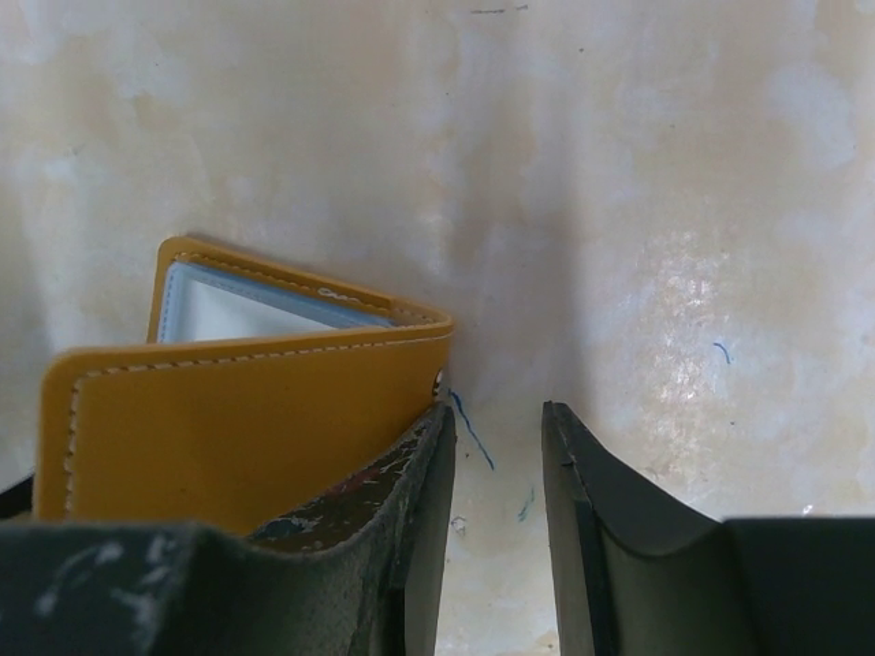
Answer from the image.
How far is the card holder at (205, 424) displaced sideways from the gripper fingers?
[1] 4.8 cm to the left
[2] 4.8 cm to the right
[1]
